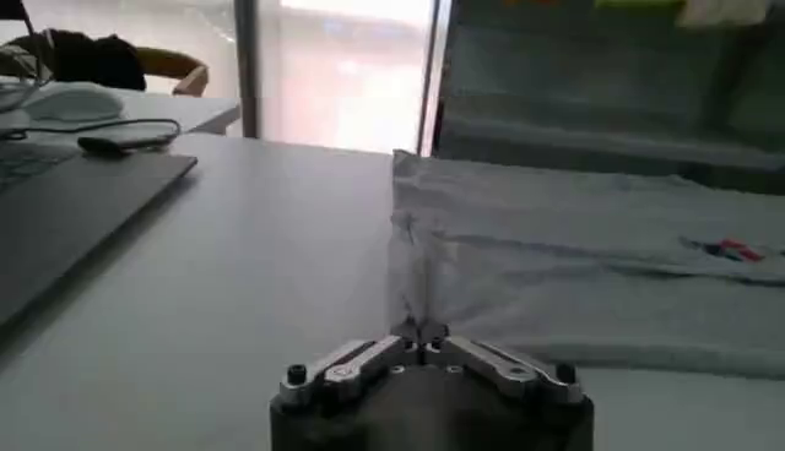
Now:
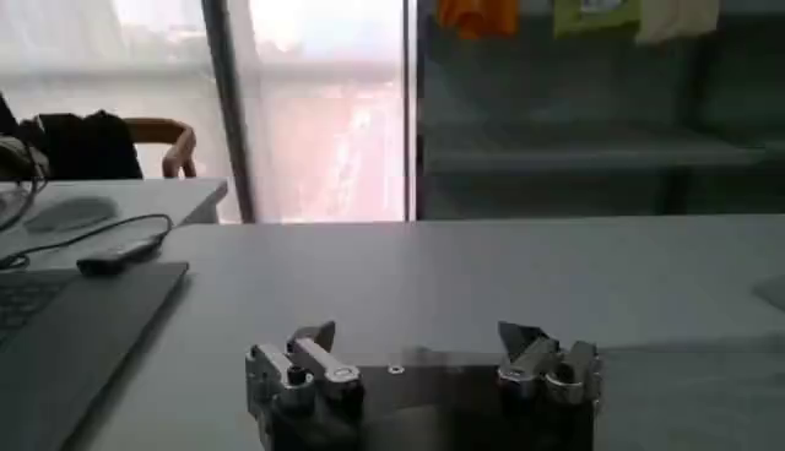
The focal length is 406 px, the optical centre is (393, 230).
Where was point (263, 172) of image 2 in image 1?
[272, 122]
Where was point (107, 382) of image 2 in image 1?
[101, 242]
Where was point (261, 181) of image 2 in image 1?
[270, 132]
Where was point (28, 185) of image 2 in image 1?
[31, 81]
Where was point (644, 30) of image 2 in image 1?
[688, 12]
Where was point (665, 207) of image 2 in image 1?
hidden
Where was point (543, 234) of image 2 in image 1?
[565, 185]
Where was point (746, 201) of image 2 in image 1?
hidden
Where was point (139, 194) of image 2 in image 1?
[147, 102]
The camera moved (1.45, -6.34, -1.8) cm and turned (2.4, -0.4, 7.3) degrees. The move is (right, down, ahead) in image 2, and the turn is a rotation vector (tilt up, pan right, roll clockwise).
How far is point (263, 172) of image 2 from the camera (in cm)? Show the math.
In image 1: (272, 122)
Lens distortion: small
Without the rotation = (272, 122) rotated by (-2.4, 0.4, -7.3) degrees = (265, 156)
Shift in y = 156 − 172 = -16 px
Pixels from centre = 156 − 230 = -74 px
Depth = (focal length × move down − pixels from centre × move ahead) ÷ shift = (406 × (-6.34) − (-74) × (-1.8)) ÷ (-16) = (-2574.04 − 133.2) ÷ (-16) = -2707.24 ÷ (-16) = 169.2 cm
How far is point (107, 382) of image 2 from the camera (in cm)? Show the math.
In image 1: (101, 242)
Lens distortion: small
Without the rotation = (101, 242) rotated by (-2.4, 0.4, -7.3) degrees = (109, 296)
Shift in y = 296 − 382 = -86 px
Pixels from centre = 296 − 230 = 66 px
Depth = (focal length × move down − pixels from centre × move ahead) ÷ shift = (406 × (-6.34) − 66 × (-1.8)) ÷ (-86) = (-2574.04 − (-118.8)) ÷ (-86) = -2455.24 ÷ (-86) = 28.5 cm
